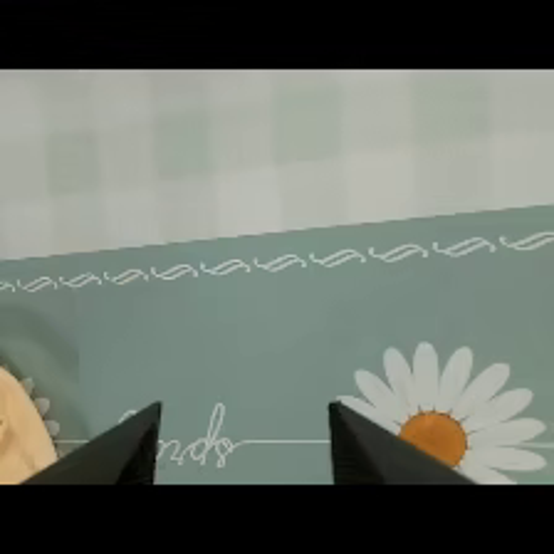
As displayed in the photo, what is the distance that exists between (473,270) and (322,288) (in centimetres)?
8.6

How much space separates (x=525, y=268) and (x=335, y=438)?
19.1cm

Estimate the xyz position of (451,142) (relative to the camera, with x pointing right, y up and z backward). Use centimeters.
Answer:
(11.7, 9.3, -31.6)

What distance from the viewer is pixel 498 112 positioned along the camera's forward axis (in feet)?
1.008

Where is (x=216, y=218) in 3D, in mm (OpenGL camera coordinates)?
(-15, 57, -358)

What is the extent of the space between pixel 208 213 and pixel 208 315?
6.5cm

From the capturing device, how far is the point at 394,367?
339 millimetres

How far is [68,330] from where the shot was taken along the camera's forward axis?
0.398 metres

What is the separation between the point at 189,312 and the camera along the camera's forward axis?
37.1 centimetres

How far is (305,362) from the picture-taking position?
354 millimetres

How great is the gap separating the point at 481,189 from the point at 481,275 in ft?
0.158

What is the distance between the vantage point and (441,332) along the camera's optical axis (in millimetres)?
329

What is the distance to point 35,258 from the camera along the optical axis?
397 millimetres

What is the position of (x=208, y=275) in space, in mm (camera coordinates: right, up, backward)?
(-20, 21, -365)

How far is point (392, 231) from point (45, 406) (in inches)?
10.60

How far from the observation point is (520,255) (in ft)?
1.028

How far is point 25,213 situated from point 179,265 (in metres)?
0.118

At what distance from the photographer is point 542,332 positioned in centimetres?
31.5
